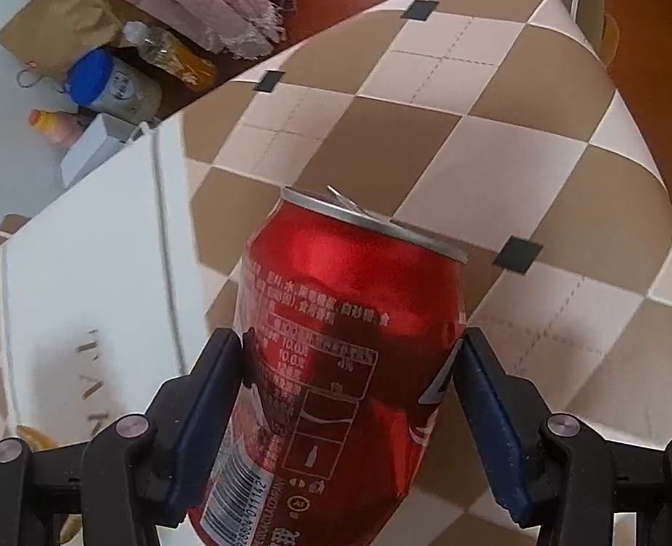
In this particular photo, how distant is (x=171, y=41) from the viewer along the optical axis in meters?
0.723

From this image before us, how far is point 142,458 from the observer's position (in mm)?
73

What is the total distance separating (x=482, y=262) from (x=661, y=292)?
0.070 m

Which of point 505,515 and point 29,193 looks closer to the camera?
point 505,515

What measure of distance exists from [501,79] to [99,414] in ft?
0.949

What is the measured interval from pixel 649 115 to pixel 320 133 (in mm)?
549

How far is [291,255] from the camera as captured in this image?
0.325 feet

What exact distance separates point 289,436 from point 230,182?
0.149 m

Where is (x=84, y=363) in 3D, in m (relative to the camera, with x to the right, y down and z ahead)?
(-0.164, 0.063, 0.259)

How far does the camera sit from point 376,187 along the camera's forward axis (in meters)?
0.182

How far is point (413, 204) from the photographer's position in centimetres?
17.5

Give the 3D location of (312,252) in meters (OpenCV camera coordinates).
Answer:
(-0.005, -0.004, 0.098)

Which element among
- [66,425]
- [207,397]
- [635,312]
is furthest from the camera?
[66,425]

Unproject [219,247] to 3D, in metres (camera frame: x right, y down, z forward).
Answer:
(-0.057, -0.012, 0.215)

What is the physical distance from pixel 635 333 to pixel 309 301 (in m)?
0.119

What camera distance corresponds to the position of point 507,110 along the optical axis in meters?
0.161

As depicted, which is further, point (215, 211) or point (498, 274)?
point (215, 211)

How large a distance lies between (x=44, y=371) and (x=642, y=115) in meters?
0.737

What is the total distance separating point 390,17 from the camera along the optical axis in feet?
0.612

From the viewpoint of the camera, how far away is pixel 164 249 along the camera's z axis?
23.3 cm

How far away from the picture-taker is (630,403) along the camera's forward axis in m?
0.132

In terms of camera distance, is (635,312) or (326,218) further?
(635,312)

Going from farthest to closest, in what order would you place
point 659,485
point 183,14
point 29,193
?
1. point 29,193
2. point 183,14
3. point 659,485
